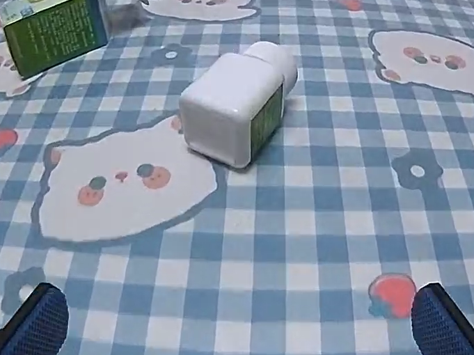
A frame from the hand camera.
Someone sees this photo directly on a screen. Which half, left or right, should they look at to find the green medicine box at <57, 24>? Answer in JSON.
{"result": "left"}

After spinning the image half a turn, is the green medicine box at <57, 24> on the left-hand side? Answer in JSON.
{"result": "no"}

